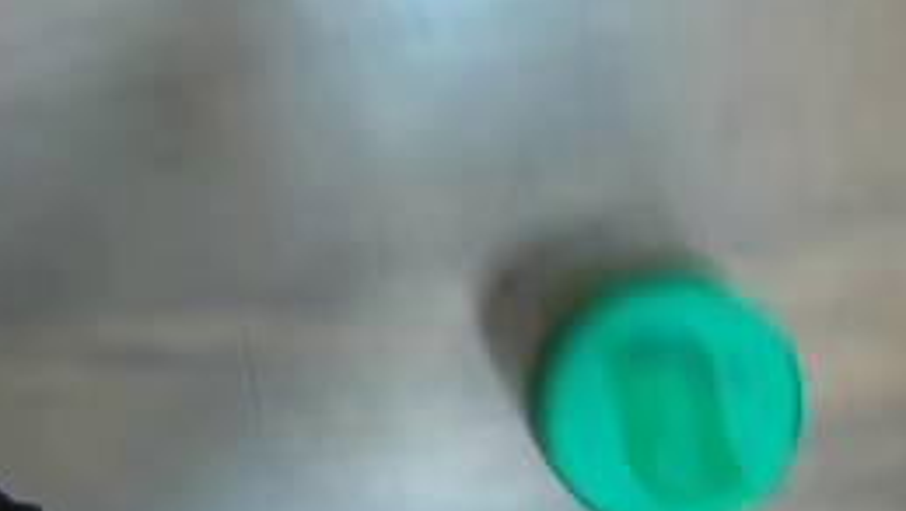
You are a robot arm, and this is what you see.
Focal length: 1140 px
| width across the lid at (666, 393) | 2.5 inches |
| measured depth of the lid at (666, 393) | 10.9 inches |
